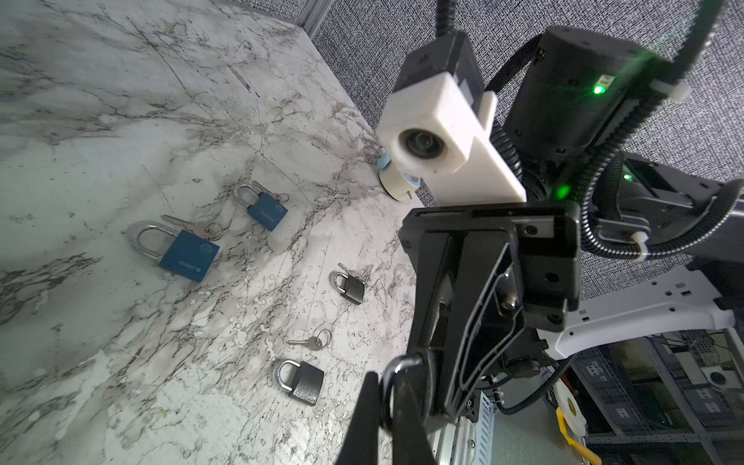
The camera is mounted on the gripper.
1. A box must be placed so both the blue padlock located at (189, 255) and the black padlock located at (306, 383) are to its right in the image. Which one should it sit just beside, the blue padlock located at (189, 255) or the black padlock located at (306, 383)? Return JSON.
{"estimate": "the blue padlock"}
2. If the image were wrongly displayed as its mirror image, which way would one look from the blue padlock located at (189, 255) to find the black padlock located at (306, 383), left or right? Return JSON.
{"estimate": "left"}
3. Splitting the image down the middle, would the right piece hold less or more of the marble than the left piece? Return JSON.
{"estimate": "less"}
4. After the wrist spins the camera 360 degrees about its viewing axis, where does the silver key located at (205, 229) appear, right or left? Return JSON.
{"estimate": "left"}
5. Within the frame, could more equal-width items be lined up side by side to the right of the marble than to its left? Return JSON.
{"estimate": "yes"}
